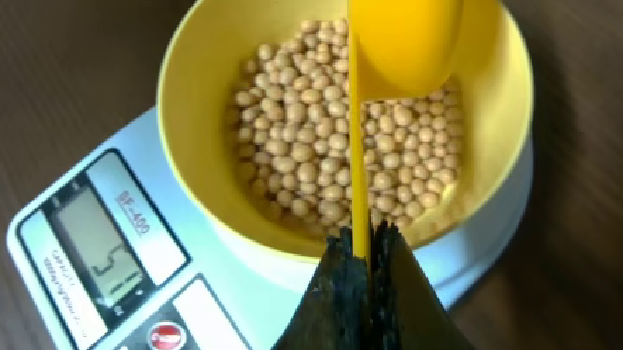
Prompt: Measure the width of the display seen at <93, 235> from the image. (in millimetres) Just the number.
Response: 19

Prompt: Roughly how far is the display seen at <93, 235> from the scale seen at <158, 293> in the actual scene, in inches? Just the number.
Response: 1.6

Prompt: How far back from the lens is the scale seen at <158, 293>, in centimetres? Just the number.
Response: 17.9

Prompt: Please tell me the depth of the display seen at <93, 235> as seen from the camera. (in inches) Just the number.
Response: 7.6

